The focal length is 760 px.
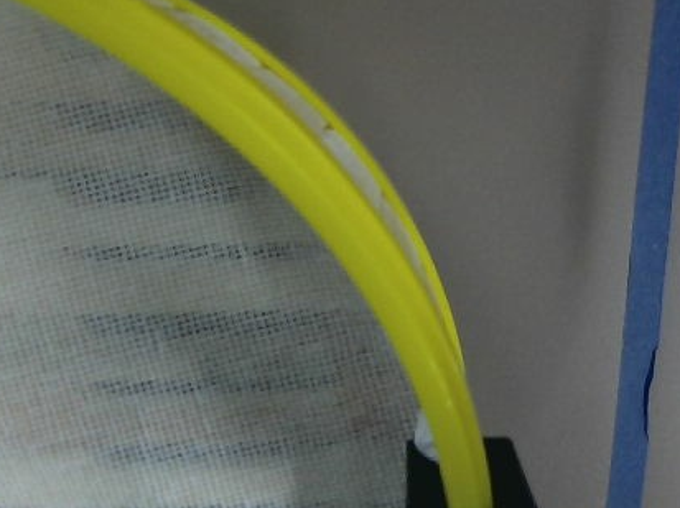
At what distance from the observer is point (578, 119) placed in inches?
7.39

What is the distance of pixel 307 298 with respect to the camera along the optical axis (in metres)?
0.151

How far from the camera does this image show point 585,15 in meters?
0.181

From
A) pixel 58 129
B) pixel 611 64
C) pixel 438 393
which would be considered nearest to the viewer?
pixel 438 393

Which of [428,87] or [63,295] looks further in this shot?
[428,87]

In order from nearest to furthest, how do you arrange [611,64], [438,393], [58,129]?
[438,393], [58,129], [611,64]

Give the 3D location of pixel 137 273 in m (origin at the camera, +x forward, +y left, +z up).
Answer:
(0.157, 0.040, -0.004)

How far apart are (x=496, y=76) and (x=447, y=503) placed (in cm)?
10.7

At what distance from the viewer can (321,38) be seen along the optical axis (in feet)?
0.609

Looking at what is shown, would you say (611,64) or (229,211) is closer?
(229,211)

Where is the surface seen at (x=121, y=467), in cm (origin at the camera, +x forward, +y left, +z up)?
(16.7, 4.5, -4.5)

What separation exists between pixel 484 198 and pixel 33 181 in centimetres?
10.4

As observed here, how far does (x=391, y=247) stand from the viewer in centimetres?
11.4

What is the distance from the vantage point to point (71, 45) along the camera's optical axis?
0.468 feet

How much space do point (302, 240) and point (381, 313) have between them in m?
0.037

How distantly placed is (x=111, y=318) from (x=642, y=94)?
13.6 cm

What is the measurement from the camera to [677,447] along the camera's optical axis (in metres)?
0.208

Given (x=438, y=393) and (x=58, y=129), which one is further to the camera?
(x=58, y=129)

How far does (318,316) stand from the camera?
15.1 centimetres

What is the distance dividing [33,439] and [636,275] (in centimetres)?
14.9

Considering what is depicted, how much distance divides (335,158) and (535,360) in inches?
4.40

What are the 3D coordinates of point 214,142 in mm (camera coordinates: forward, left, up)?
(146, 24, 21)

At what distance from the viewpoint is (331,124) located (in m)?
0.147
